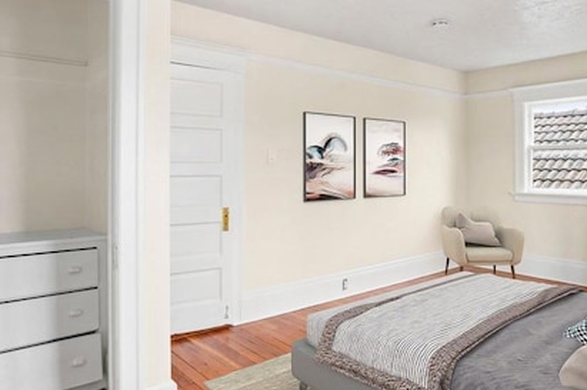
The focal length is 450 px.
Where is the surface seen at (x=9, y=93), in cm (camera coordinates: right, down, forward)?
(-186, -67, 287)

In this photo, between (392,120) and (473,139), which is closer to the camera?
(392,120)

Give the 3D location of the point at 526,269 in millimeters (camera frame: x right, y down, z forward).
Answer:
(2856, 897, 5681)

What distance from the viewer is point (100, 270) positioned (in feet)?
9.13

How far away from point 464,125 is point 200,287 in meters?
4.30

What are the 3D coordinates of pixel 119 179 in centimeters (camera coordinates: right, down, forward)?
(-82, -8, 211)

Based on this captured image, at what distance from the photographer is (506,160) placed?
5.77 m

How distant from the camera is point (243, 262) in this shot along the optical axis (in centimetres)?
400

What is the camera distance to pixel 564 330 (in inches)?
90.8

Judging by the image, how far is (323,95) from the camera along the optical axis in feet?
14.9

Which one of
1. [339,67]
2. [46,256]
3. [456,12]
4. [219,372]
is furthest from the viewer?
[339,67]

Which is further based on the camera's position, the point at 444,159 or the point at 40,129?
the point at 444,159

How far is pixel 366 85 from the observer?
4.93 meters

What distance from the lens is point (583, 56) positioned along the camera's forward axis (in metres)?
5.00

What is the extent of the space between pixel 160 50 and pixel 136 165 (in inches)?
23.3

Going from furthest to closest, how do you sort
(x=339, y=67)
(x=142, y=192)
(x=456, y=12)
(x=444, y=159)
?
(x=444, y=159)
(x=339, y=67)
(x=456, y=12)
(x=142, y=192)

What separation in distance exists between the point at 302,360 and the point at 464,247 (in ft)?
10.4

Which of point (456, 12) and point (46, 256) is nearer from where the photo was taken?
point (46, 256)

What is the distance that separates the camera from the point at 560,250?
5.39 m

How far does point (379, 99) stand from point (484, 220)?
2.19 meters

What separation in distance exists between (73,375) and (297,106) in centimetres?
284

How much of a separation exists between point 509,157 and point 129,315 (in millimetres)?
5111

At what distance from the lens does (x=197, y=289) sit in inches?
149
